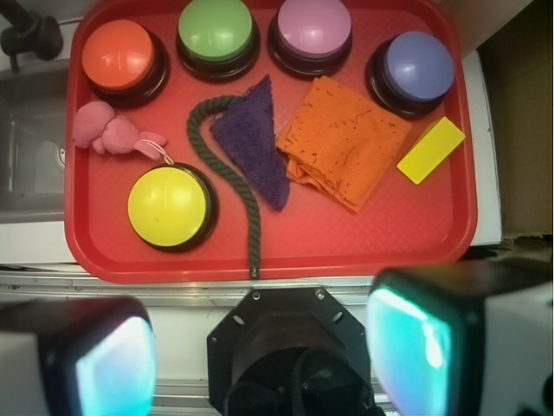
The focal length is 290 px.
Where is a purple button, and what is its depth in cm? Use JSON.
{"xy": [417, 66], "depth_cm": 25.8}
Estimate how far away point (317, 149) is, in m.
0.27
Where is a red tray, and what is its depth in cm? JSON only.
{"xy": [346, 243], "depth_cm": 28.5}
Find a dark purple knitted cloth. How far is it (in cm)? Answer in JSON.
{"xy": [251, 139], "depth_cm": 27.4}
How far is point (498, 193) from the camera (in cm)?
29.9
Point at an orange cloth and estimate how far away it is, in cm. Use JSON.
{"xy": [346, 139], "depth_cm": 27.1}
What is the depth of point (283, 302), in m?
0.27
